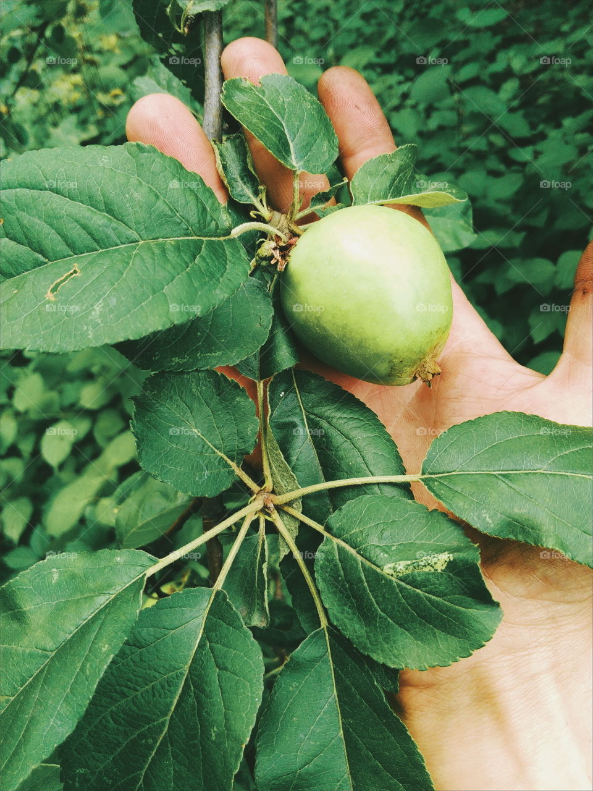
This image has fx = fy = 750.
| physical length of the leaf petiole at (341, 482) (cm) | 3.5 |
| the green apple at (370, 294) physical width (cm) | 4.5 |
| the green leaf at (405, 583) width estimate (cm) | 3.4 |
